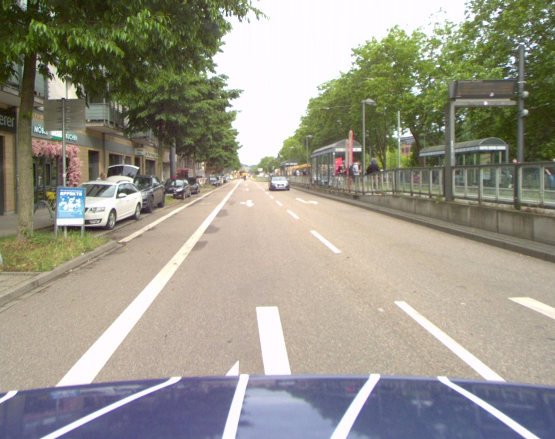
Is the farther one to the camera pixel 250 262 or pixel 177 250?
pixel 177 250

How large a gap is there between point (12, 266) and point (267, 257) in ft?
15.6

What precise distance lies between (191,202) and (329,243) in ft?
53.9

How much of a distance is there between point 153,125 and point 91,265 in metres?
16.3

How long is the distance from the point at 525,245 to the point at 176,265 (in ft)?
21.7

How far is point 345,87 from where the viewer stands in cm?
4864

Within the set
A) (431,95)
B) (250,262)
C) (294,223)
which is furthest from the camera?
(431,95)

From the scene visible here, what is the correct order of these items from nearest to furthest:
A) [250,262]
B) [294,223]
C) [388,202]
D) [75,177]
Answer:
[250,262] → [294,223] → [388,202] → [75,177]

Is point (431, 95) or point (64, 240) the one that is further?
point (431, 95)

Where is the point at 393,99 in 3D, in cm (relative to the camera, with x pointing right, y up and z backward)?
(1286, 1367, -4385)

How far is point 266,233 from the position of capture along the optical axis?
36.4 ft

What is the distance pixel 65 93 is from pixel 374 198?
15684 millimetres

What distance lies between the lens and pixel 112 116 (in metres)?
20.9

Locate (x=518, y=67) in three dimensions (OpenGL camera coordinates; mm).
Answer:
(22443, 14404, -37367)

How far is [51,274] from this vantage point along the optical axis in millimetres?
6306

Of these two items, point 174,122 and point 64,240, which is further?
point 174,122

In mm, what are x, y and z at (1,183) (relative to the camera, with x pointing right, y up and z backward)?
(-10317, 1325, -13432)

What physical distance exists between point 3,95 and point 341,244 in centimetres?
1138

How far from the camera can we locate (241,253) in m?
8.46

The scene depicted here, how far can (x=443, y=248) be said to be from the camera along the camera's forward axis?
28.2 feet

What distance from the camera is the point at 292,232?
11208mm

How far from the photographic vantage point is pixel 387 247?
348 inches

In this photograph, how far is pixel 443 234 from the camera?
9.85m
